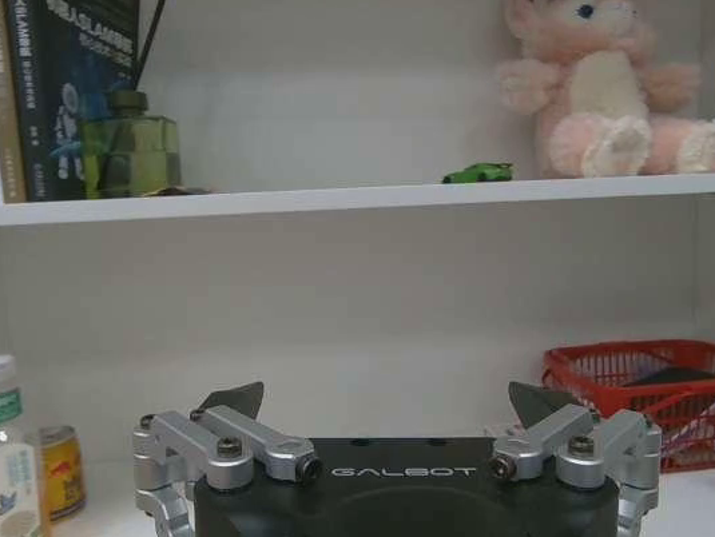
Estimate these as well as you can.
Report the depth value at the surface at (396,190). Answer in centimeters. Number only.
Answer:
47.8
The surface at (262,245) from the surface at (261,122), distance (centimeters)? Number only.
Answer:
16.2
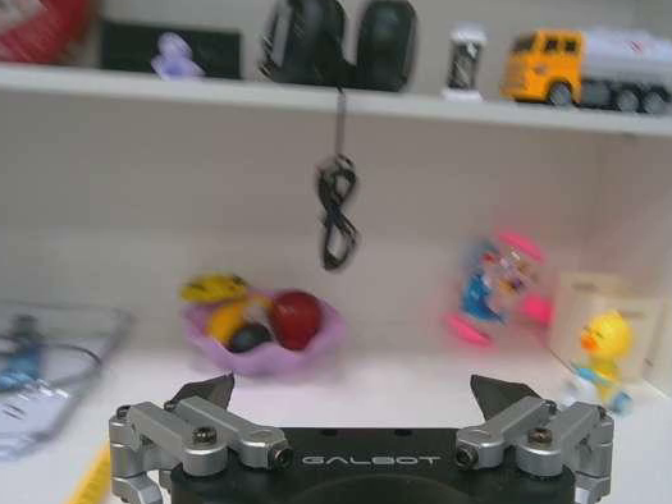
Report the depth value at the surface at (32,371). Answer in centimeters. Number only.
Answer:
55.7
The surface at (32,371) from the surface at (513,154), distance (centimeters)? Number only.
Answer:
72.7
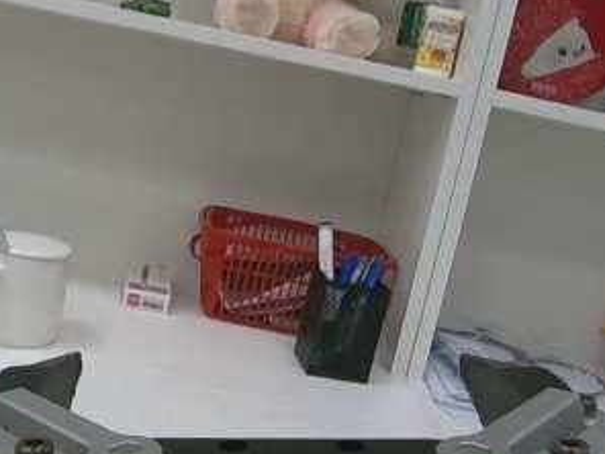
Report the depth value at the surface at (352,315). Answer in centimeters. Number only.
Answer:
89.4
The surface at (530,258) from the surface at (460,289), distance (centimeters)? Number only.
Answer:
11.2
